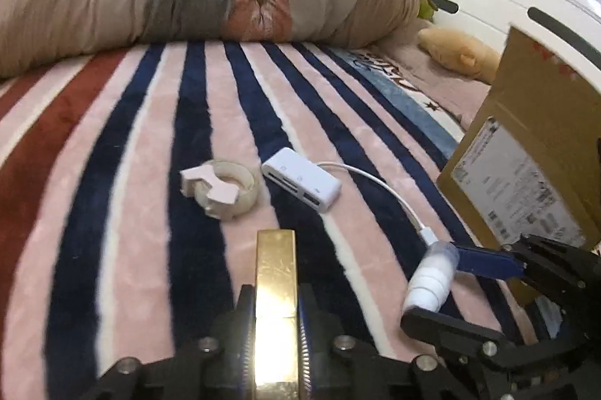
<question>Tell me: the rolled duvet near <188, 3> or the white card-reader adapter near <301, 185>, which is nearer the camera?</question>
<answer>That's the white card-reader adapter.</answer>
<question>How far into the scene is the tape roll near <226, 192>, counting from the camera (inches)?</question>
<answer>Looks like 6.0 inches.</answer>
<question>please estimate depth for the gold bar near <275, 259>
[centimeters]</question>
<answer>It's roughly 12.1 centimeters from the lens.</answer>
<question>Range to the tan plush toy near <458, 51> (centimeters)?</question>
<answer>Estimated at 33.6 centimeters.</answer>
